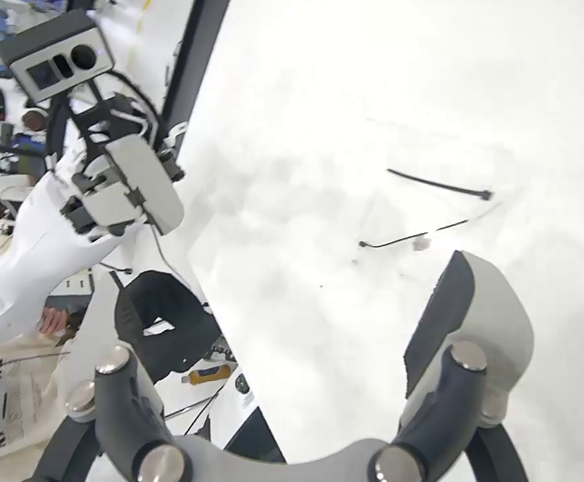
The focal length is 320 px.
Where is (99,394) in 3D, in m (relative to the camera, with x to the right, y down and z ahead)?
(-0.044, 0.035, 0.073)

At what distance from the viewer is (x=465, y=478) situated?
0.616ft

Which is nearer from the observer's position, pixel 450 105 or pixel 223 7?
pixel 450 105

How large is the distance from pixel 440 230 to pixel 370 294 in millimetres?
71

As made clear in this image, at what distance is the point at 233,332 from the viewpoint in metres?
0.38

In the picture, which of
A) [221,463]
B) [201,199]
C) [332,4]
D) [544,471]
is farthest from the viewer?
[201,199]

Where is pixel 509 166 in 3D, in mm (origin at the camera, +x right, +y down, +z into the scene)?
(124, -41, 181)

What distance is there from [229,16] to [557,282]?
48.6 cm

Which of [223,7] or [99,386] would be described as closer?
[99,386]

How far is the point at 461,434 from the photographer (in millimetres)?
65

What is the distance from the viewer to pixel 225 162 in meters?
0.41

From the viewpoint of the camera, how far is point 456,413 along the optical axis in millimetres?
67

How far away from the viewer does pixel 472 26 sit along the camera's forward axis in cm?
19.9

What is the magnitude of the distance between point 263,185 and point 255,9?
0.765 ft

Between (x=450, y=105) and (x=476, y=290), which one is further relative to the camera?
(x=450, y=105)

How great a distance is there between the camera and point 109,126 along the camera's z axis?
0.28 meters

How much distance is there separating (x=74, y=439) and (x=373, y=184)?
0.737 ft

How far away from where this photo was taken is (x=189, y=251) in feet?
1.56

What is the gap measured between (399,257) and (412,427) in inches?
6.74

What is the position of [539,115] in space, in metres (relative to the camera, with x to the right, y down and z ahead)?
(0.136, -0.068, 0.170)

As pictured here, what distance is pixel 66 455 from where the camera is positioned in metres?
0.07

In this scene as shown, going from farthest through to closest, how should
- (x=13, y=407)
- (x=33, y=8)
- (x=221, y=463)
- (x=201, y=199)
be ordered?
(x=33, y=8) → (x=13, y=407) → (x=201, y=199) → (x=221, y=463)

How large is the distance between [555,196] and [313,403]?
23.6 centimetres
